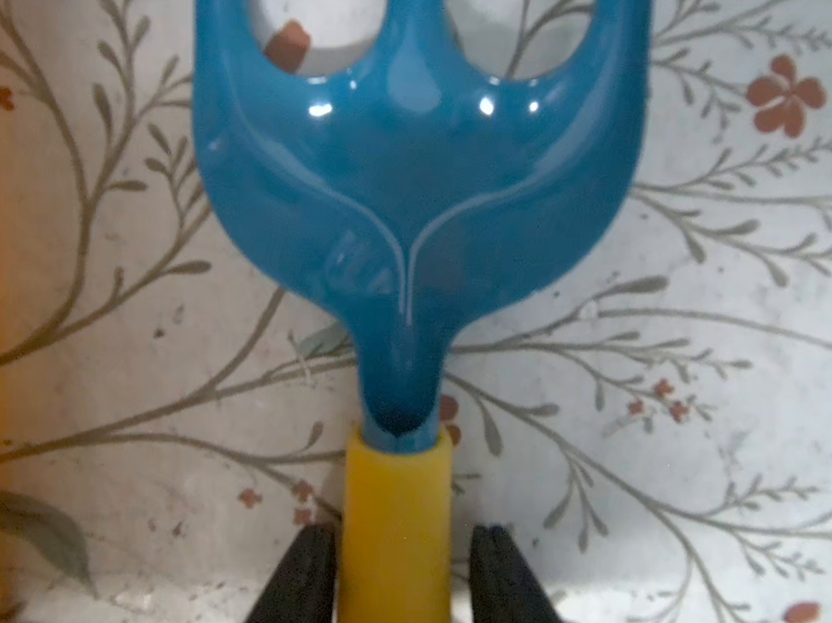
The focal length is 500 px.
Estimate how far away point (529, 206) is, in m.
0.089
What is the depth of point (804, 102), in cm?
9.6
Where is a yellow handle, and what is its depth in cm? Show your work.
Pixel: (412, 620)
Edges: (339, 574), (450, 574)
Apparent size = 450 - 339 = 111 px
Physical size ≈ 1.9 cm
Depth = focal length · physical size / apparent size = 500 · 1.9 / 111 = 8.6 cm
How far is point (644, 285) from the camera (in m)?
0.098
